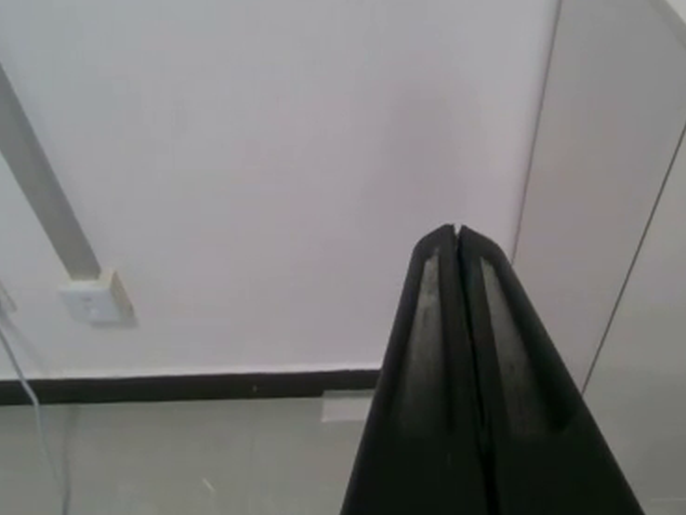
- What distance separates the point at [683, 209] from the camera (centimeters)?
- Approx. 38.3 centimeters.
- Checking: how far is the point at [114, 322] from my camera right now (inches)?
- Approx. 37.6 inches.
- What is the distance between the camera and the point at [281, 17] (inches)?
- Approx. 24.0 inches.
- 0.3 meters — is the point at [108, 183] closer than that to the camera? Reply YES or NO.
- NO.
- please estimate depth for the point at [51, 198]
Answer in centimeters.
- Approx. 76.9 centimeters.
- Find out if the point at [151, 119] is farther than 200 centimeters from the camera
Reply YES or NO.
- NO.
